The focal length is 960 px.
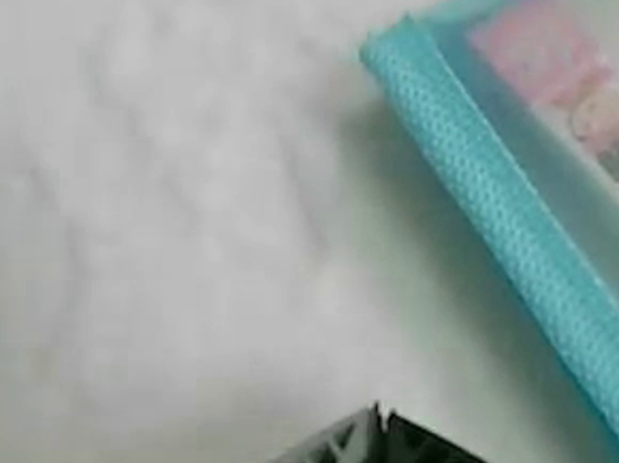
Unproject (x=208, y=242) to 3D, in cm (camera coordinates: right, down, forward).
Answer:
(-2.0, 0.2, 19.5)

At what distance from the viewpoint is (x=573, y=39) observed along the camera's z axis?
0.18m

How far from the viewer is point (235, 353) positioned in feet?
0.60

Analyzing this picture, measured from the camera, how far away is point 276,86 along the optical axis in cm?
20.1

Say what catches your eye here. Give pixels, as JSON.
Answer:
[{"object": "pouch", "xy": [532, 269]}]

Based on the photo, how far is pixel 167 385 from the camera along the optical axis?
0.19 meters

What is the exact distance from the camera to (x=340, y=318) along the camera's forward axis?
0.18 metres

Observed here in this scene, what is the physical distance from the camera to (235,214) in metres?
0.20

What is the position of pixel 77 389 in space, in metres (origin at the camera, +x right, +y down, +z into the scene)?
(-0.044, 0.030, 0.192)

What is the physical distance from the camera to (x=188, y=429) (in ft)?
0.60

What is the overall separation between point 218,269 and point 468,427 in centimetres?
5.9

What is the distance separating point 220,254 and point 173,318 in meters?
0.01

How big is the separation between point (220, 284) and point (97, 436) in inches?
1.42

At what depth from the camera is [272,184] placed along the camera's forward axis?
0.637 ft

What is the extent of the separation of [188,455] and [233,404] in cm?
1.2
